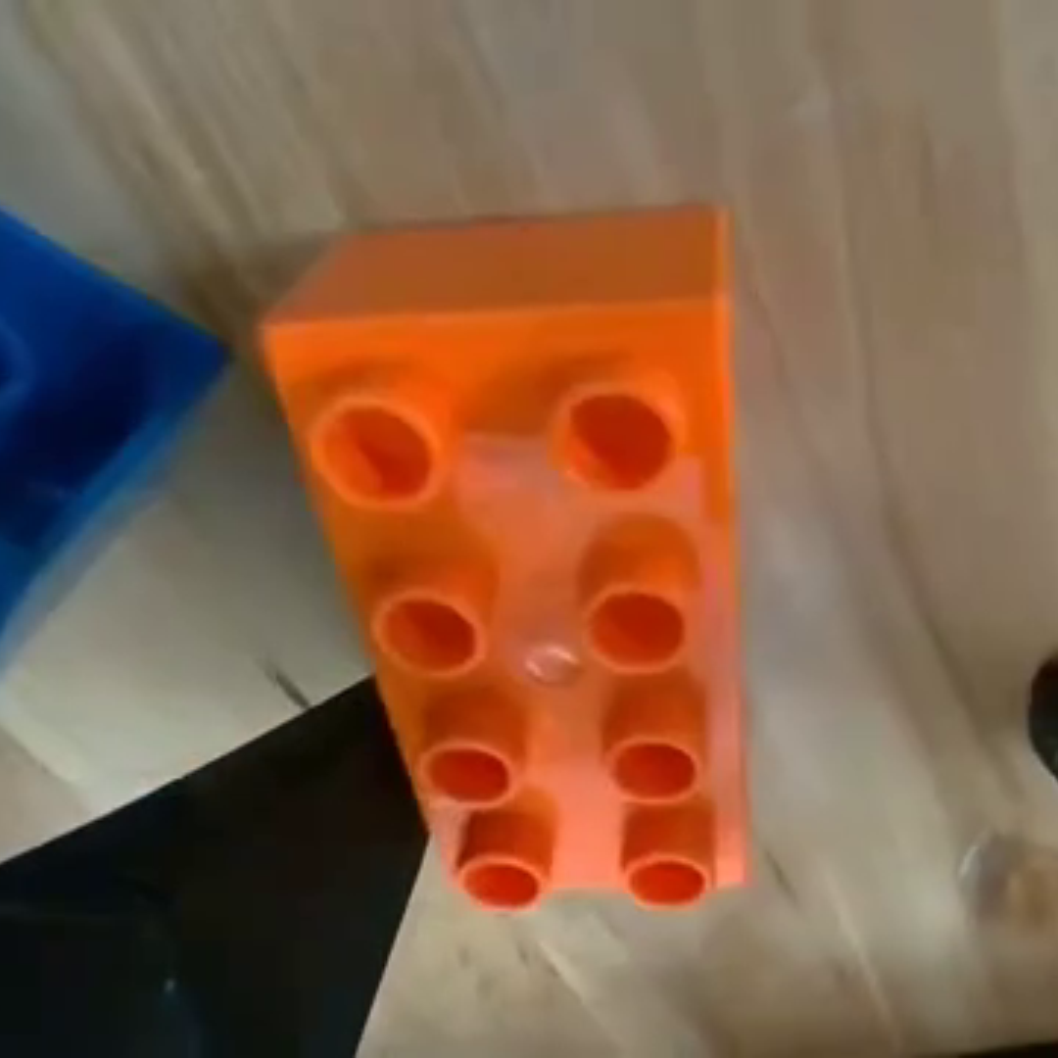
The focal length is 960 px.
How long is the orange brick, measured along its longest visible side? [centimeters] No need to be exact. 6 cm
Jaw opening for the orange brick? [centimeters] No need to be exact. 3 cm
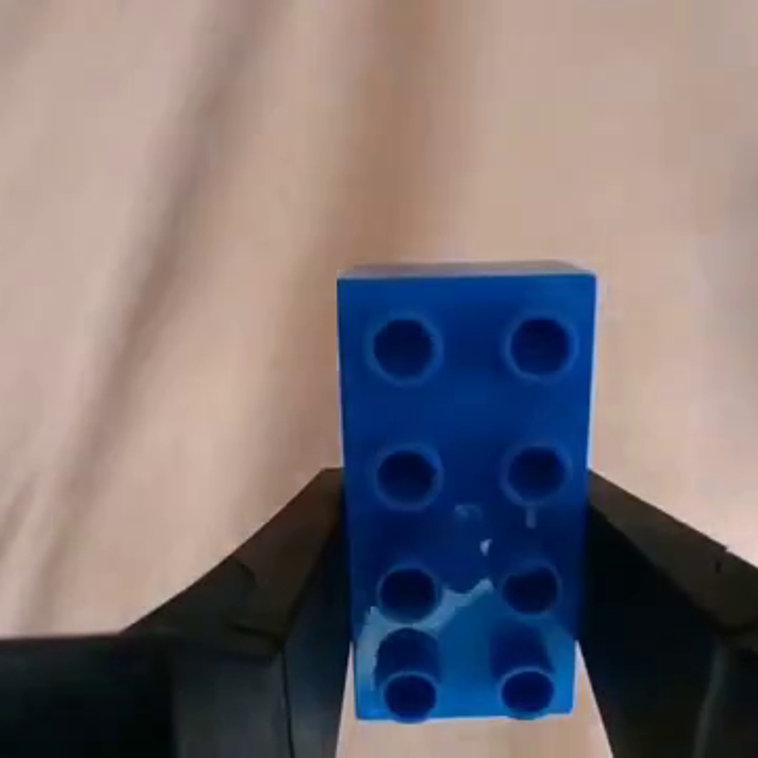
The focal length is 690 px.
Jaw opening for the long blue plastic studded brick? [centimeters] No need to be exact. 3 cm
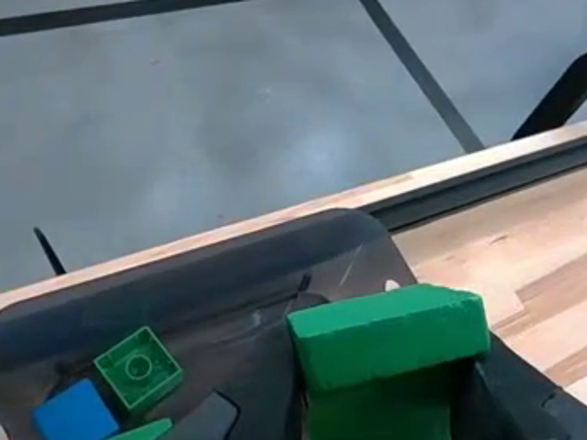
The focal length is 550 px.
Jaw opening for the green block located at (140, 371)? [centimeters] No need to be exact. 3 cm
